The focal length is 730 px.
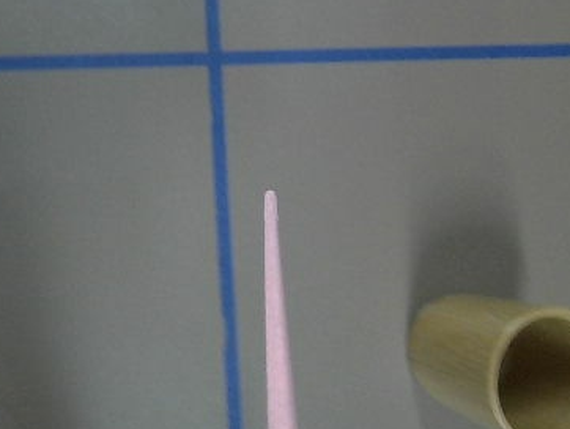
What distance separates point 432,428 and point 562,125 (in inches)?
9.61

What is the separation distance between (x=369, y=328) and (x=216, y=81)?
8.21 inches

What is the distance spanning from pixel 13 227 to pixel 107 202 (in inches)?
2.62

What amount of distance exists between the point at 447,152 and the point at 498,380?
168mm

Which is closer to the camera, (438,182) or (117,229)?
(117,229)

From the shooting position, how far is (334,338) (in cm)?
52.3

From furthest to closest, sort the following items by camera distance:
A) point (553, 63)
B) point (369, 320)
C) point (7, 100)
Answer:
1. point (553, 63)
2. point (369, 320)
3. point (7, 100)

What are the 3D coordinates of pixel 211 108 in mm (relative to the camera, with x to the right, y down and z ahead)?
(-52, -76, 518)

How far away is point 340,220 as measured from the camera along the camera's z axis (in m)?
0.529

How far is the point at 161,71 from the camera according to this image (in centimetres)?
51.3

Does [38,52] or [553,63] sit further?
[553,63]

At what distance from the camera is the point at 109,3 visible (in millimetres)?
510

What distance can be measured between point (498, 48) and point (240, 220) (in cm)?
23.3

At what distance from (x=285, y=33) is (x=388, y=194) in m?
0.138

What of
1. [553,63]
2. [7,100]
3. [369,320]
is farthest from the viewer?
[553,63]

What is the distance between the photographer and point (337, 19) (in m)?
0.538

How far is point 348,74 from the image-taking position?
0.537m

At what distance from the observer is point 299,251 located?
523mm

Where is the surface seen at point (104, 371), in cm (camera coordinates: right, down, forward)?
(-12.4, 10.8, 49.5)

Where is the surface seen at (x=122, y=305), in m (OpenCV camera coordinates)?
(-0.113, 0.063, 0.499)

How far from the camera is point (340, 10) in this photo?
1.766 feet

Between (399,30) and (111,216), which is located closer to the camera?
(111,216)

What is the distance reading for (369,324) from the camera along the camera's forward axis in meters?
0.528
